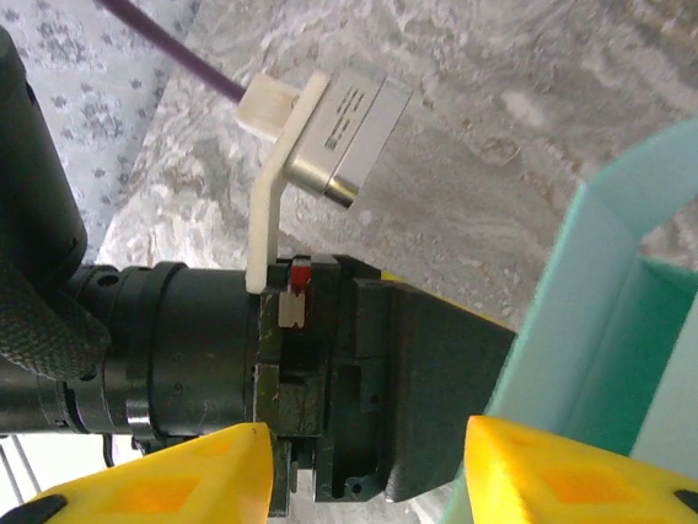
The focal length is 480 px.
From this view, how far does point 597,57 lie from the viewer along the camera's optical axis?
9.48 inches

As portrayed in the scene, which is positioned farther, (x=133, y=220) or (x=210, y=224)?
(x=133, y=220)

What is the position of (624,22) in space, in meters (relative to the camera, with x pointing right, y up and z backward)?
(0.140, 0.121, -0.236)

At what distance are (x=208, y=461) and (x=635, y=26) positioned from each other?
272 mm

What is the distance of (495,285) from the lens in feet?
0.808

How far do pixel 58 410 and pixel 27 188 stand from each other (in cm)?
6.8

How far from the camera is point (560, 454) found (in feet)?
0.239

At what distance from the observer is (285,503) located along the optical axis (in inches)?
4.93

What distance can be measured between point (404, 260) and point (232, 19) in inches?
14.05

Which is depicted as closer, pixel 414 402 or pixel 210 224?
pixel 414 402

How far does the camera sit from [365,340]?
0.431 feet

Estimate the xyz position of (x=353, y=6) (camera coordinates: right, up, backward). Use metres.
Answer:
(0.003, 0.200, -0.374)

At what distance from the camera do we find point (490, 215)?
258mm

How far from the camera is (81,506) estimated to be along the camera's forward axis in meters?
0.064

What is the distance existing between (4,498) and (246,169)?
483mm

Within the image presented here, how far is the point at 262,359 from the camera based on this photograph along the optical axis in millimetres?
128

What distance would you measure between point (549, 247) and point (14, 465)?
0.629 metres

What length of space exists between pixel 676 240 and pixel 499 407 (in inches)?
5.64

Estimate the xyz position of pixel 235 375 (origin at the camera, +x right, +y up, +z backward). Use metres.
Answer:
(-0.033, -0.033, -0.140)

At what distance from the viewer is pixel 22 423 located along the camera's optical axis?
14.4cm

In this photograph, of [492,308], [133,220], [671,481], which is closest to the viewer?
[671,481]

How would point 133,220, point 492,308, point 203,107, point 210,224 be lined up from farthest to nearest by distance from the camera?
point 133,220 > point 203,107 > point 210,224 > point 492,308

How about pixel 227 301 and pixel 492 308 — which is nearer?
pixel 227 301
